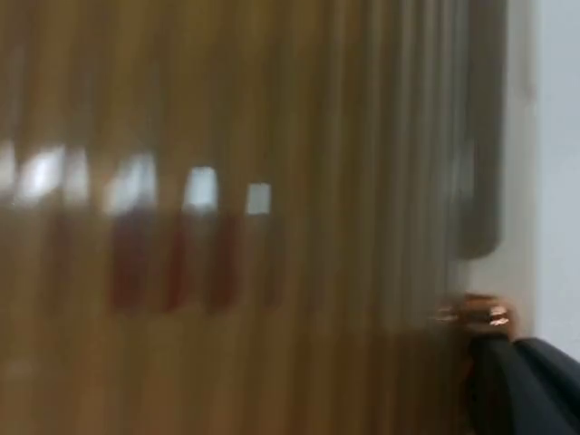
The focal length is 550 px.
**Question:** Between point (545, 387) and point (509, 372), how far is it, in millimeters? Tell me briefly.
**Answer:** The distance of point (509, 372) from point (545, 387) is about 6 mm.

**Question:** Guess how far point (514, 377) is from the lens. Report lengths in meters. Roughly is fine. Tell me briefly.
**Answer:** The distance from the camera to point (514, 377) is 0.10 m.

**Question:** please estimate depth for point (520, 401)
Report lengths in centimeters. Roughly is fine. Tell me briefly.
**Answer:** Point (520, 401) is at a depth of 9 cm.

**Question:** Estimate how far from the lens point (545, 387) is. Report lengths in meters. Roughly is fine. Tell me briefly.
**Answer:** Seen from the camera, point (545, 387) lies at a depth of 0.10 m.

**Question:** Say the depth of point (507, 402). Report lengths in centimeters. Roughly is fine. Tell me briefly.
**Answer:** The distance between the lens and point (507, 402) is 9 cm.

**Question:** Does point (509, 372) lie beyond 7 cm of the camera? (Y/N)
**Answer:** Y.

